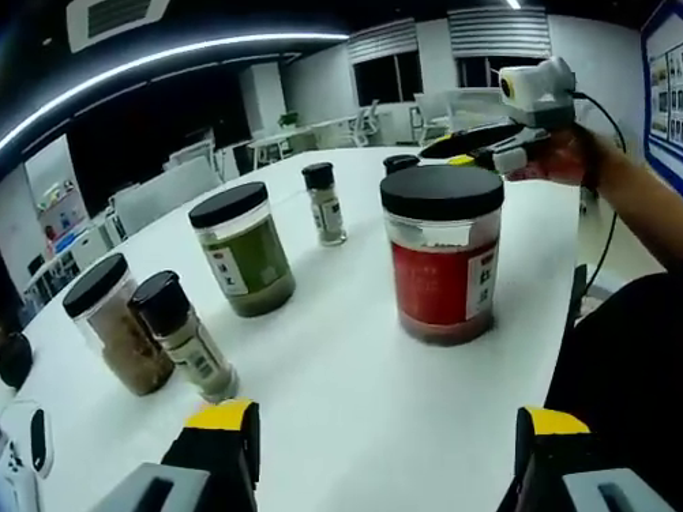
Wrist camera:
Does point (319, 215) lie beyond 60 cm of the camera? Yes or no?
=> No.
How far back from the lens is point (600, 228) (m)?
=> Maybe 1.564 m.
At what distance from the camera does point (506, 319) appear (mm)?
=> About 212 mm.
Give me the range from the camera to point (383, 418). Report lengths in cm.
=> Maybe 16.5 cm.
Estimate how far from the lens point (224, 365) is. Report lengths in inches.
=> Approximately 8.0 in.
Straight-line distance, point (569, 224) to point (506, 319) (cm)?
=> Estimated: 24.3 cm.
